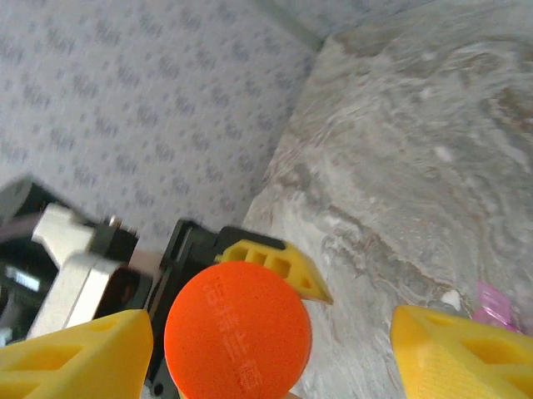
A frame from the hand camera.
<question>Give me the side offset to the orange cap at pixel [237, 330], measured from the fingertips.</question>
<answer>1.1 centimeters to the left.</answer>
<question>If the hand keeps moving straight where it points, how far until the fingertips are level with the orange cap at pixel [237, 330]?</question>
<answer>0.9 centimeters.</answer>
